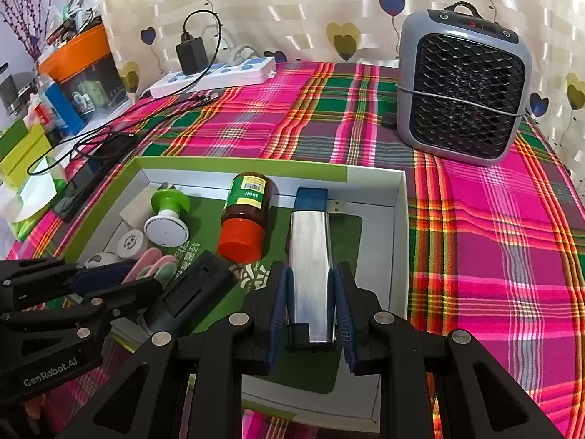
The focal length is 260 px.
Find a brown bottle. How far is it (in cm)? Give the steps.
Pixel: (247, 217)
Opposite edges: (222, 213), (268, 222)
Apparent span = √((268 − 222)² + (222 − 213)²) = 47 px
True span ≈ 2.9 cm
Depth = focal length × true span ÷ apparent span = 260 × 2.9 ÷ 47 = 16.0 cm
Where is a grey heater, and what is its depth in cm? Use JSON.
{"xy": [462, 88], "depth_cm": 15.7}
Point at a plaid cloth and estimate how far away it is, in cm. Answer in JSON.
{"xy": [497, 238], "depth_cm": 15.2}
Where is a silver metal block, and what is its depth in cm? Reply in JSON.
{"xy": [312, 267], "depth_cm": 11.9}
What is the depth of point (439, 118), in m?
0.182
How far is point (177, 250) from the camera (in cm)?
17.1
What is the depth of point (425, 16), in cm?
13.8
